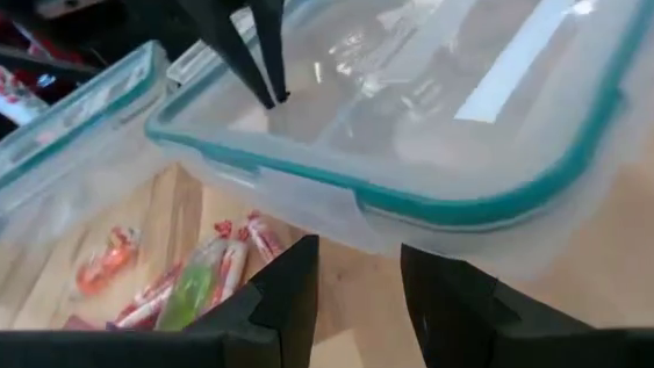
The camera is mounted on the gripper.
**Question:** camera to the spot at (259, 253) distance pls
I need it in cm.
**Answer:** 22.7 cm

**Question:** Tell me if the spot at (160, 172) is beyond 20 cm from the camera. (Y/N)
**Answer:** Y

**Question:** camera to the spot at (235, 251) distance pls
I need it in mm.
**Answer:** 229 mm

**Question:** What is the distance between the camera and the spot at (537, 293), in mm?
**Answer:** 140 mm

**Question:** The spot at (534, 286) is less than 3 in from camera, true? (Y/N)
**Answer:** N

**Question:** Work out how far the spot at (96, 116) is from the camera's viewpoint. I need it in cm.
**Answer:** 32.3 cm

